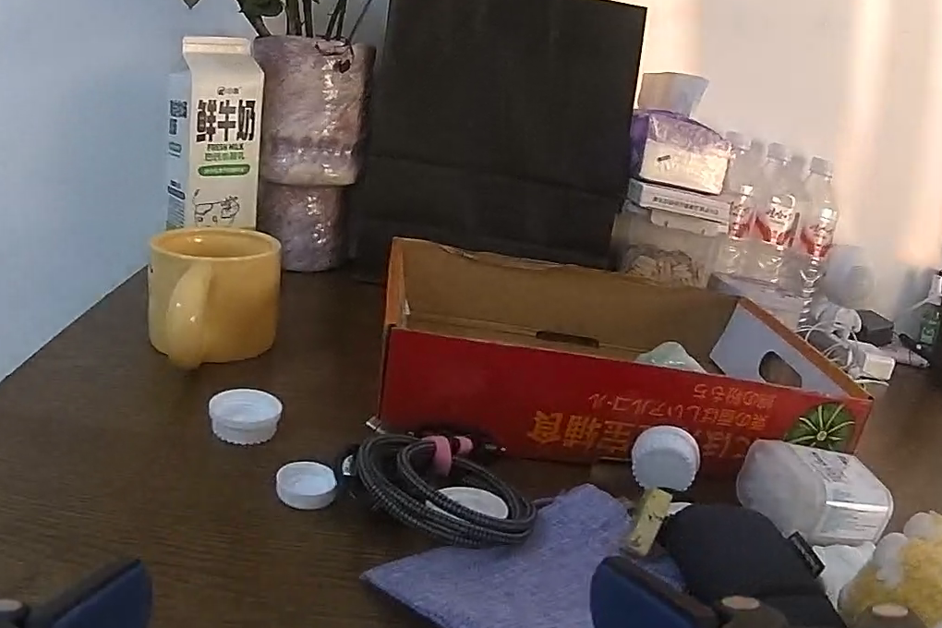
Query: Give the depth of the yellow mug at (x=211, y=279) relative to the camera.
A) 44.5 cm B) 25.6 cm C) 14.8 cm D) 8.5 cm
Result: A
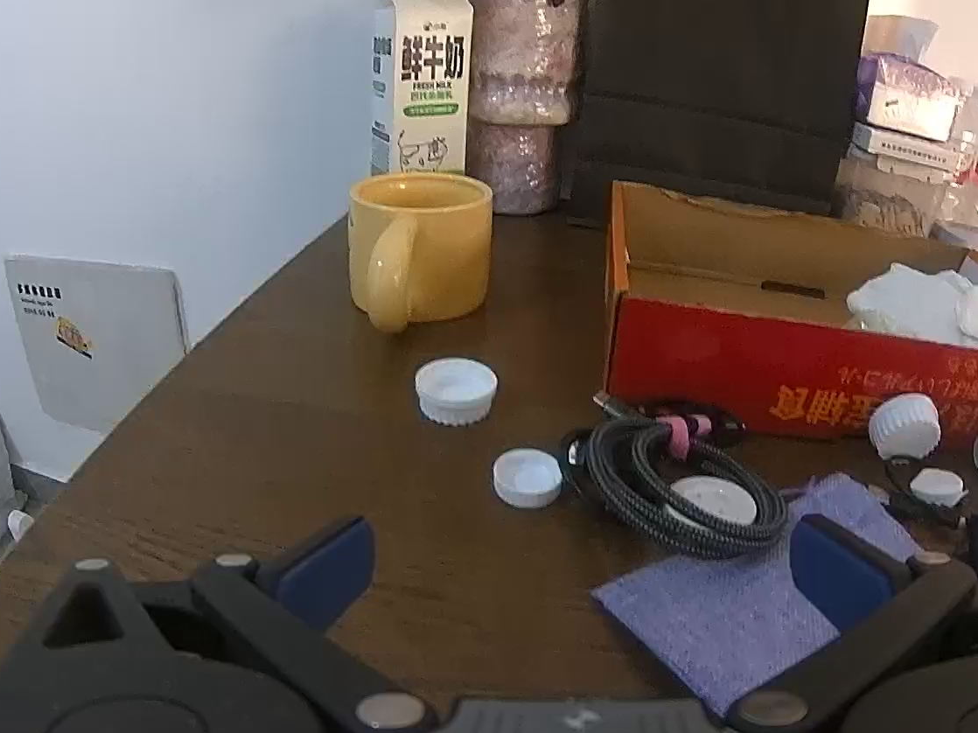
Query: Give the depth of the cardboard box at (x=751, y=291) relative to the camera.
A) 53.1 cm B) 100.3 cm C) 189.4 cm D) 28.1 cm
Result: A
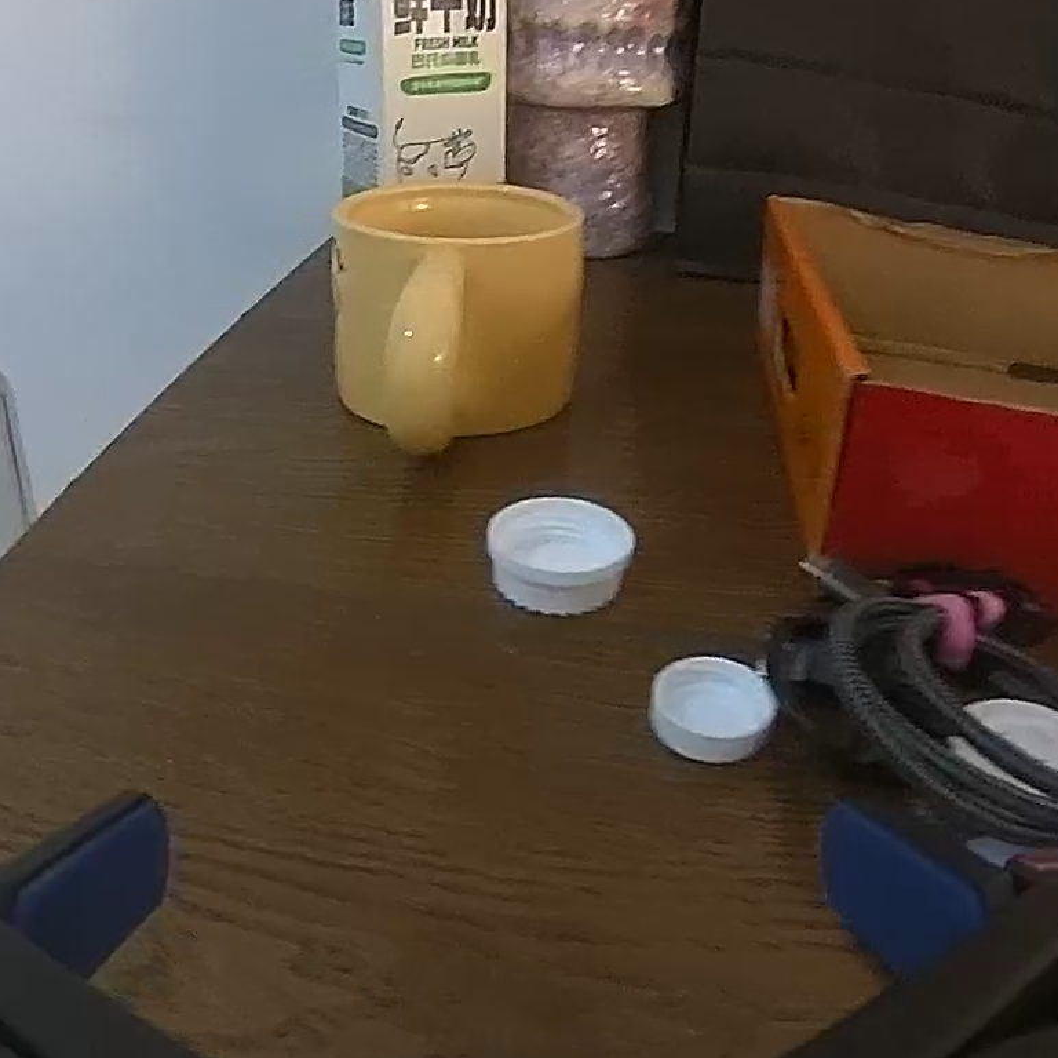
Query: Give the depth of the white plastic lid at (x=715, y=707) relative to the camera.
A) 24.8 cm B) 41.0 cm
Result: A
